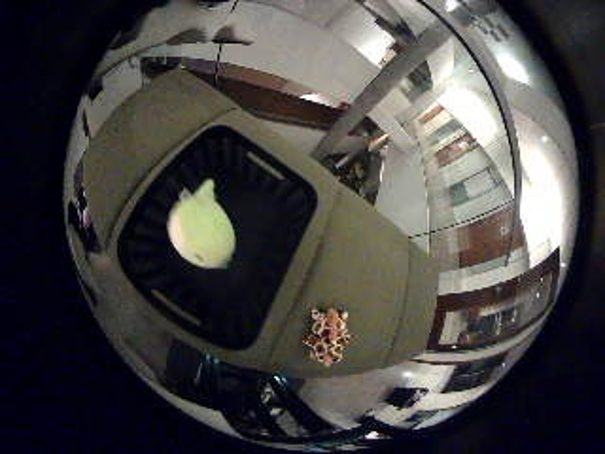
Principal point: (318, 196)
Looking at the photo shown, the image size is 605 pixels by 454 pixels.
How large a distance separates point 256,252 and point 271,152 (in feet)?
1.113

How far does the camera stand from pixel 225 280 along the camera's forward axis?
0.267m

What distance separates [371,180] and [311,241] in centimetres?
522.4

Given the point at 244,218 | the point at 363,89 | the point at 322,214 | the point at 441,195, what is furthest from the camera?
the point at 363,89

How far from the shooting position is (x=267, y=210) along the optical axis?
392 millimetres

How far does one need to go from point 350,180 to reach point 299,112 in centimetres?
309.5

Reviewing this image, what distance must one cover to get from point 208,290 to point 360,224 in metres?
0.558

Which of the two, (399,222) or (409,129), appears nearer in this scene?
(399,222)

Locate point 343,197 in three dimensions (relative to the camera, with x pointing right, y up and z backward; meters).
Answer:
(0.099, -0.018, -0.579)

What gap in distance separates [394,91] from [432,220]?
16.691ft

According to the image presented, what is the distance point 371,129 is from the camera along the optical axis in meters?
5.525

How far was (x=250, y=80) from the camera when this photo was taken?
3.233m

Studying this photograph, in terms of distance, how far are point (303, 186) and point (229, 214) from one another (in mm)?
213

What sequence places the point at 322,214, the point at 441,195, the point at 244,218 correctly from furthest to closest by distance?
the point at 441,195, the point at 322,214, the point at 244,218

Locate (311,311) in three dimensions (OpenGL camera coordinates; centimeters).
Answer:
(-2.4, -34.5, -33.7)

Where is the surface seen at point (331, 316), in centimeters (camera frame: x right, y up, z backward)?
(3.4, -33.9, -30.8)

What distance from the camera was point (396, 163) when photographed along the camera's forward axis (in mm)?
4479

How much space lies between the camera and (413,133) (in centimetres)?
476.0

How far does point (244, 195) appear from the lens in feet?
1.225

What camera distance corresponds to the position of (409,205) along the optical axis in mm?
2913

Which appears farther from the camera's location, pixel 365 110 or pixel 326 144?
pixel 326 144

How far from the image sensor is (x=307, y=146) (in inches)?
198.41

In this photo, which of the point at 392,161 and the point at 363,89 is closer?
the point at 363,89
